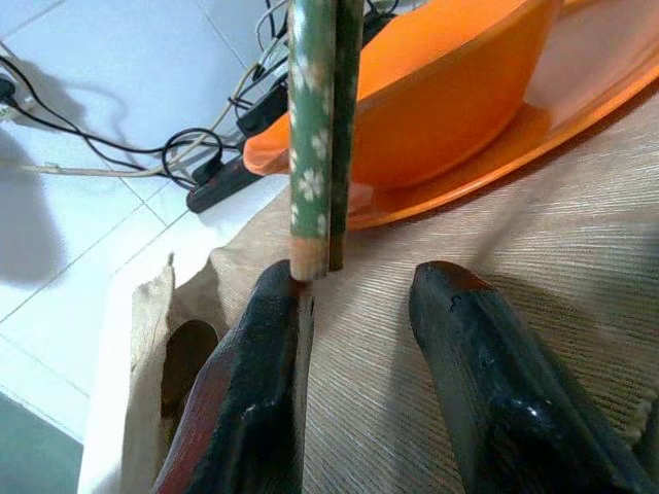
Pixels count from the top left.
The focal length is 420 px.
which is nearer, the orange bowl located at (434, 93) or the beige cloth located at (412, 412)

the beige cloth

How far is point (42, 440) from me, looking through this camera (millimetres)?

647 mm

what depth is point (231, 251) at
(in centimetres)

31.2 cm

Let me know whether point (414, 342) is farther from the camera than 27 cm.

no

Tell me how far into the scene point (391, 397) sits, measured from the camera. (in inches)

4.0 in

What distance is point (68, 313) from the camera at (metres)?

0.635 m

